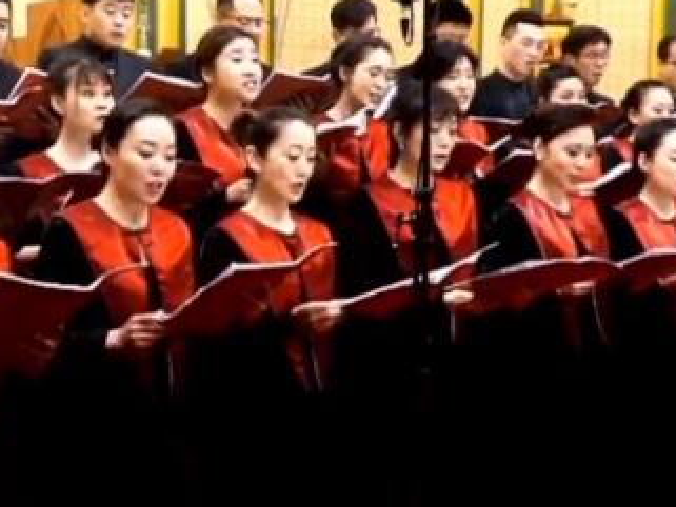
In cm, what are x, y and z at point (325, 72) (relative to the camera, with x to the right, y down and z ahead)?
(-4, -57, 443)

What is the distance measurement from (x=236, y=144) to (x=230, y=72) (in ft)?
0.65

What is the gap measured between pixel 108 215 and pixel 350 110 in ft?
4.55

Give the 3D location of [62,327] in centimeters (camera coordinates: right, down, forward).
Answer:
(-51, 14, 256)

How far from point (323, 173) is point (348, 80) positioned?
0.54 metres

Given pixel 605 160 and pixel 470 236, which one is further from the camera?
pixel 605 160

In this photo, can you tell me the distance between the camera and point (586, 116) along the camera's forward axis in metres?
3.74

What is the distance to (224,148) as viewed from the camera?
3.83 m

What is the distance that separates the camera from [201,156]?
12.4 ft

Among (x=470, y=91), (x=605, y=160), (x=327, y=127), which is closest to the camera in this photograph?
(x=327, y=127)

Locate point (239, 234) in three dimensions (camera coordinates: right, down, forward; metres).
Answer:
(-0.22, -0.04, 3.06)

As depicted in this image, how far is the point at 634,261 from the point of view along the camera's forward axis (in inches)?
138

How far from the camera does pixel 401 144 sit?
3551 mm

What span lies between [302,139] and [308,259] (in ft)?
0.88

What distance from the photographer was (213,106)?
389 centimetres

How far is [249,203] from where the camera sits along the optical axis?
10.4 feet

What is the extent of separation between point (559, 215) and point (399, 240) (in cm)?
56

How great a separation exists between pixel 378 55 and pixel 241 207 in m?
0.83

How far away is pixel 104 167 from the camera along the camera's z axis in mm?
3228

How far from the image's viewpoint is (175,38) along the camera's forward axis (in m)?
8.24

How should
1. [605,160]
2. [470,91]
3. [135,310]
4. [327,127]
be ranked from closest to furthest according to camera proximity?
[135,310] < [327,127] < [470,91] < [605,160]

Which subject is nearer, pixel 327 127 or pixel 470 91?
pixel 327 127
